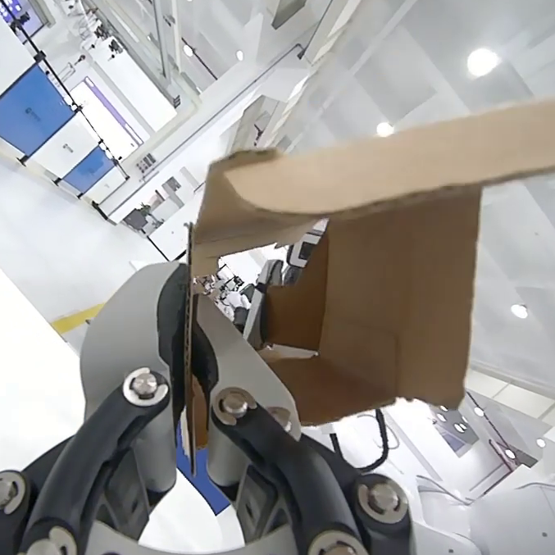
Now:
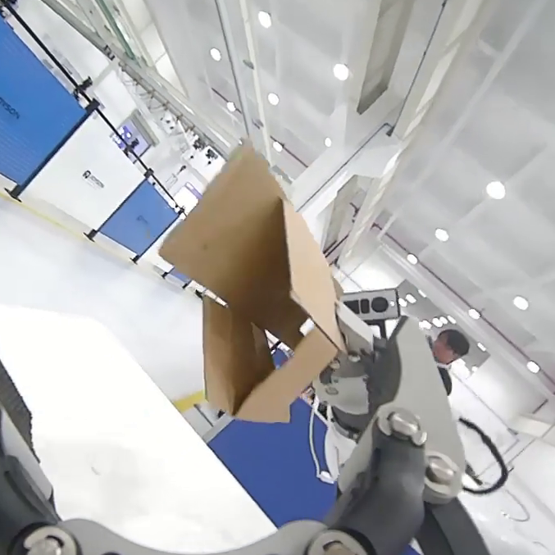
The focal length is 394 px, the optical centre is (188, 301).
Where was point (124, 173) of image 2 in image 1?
[9, 52]
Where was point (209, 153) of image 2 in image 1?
[113, 45]
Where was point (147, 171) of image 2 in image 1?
[37, 54]
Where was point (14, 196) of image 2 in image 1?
out of view
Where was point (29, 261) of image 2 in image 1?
out of view
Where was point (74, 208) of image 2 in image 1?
out of view
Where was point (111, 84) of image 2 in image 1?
out of view
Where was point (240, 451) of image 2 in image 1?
hidden
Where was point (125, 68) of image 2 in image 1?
out of view
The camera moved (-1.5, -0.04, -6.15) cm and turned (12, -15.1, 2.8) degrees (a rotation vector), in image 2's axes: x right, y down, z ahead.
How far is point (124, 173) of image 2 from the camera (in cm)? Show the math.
Same point in image 1: (9, 52)
Lens distortion: too large to triangulate
Depth by eye ≈ 455.1 cm
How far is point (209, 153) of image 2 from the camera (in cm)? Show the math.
Same point in image 1: (113, 45)
Lens distortion: too large to triangulate
Depth by eye ≈ 624.1 cm
